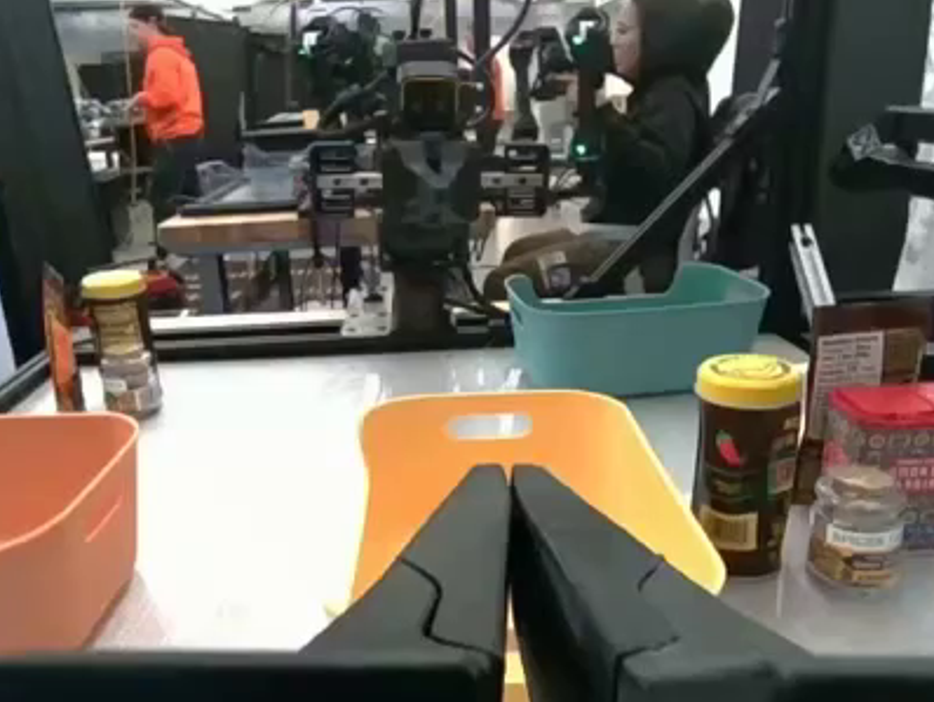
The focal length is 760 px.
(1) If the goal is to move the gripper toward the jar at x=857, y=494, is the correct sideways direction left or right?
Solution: right
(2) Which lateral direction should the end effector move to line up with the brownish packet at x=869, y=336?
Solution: right
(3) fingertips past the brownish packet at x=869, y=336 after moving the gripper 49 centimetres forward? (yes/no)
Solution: yes
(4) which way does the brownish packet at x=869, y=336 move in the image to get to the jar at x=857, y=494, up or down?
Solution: down
